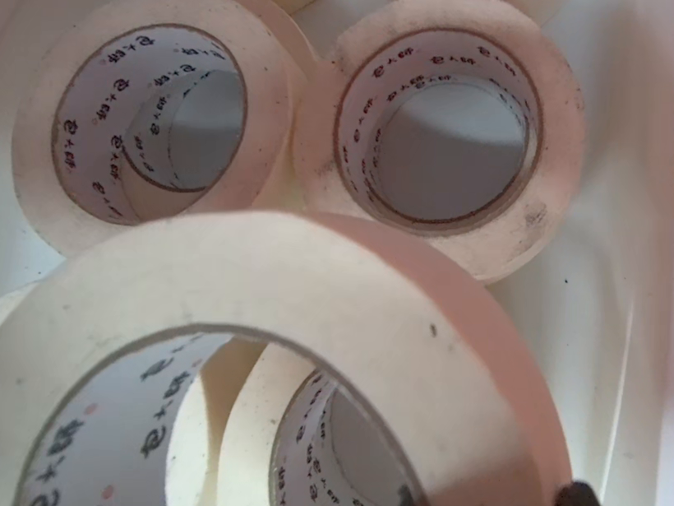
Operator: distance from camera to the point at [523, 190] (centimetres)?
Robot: Its depth is about 19.9 centimetres.
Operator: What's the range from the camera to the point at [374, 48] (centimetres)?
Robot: 23.2 centimetres, roughly.
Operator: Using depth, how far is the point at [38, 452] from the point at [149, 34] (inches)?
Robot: Somewhere around 7.6 inches.
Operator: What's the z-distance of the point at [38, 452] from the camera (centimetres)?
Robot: 11.5 centimetres from the camera.
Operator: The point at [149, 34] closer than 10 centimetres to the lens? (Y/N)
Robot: N
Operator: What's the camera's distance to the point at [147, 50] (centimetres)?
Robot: It's about 27.6 centimetres away.
